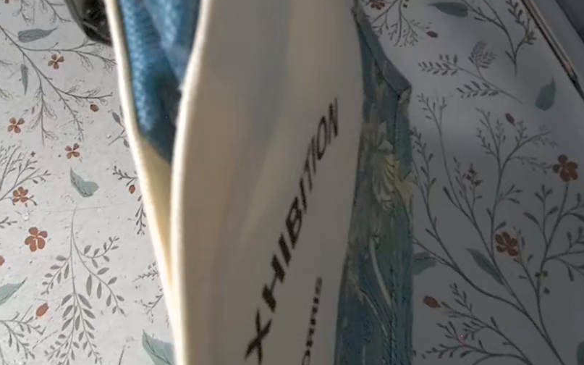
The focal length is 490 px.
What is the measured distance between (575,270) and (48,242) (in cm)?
36.6

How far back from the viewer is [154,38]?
0.277ft

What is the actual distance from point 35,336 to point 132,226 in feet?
0.31

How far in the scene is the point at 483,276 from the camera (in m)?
0.36

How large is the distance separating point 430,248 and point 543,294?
0.244ft

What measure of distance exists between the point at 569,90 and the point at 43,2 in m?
0.45

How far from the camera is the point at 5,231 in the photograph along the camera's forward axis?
331 mm

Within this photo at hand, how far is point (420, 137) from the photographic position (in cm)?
39.6

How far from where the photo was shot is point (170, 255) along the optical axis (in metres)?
0.07

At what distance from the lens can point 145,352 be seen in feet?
1.04

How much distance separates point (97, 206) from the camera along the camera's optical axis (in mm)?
346

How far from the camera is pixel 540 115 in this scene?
41.3 centimetres

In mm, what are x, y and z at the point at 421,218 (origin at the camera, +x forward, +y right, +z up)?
(373, 88, -22)

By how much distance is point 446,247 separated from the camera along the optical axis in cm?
36.8

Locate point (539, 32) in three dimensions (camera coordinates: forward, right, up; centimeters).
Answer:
(44.2, 20.1, 11.9)

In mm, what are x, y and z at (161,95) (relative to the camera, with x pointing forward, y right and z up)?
(83, -24, 15)

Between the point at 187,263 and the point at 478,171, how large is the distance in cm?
35.2
